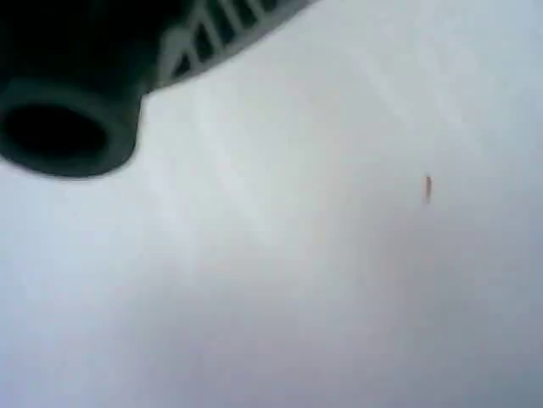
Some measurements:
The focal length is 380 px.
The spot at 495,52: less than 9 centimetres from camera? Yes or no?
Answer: no
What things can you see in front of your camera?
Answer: Dark gripper parts, a pale surface, a small reddish-brown object
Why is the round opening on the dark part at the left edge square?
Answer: It isn't square; the opening on that dark part is rounded.
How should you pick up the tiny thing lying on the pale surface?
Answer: Close the gripper slowly and gently on its sides, since it is thin and easy to miss or knock away.
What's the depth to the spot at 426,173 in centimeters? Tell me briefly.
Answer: 18.8 centimetres or so.
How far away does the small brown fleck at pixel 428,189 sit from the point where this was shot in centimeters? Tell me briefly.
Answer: Estimated at 19.1 centimetres.
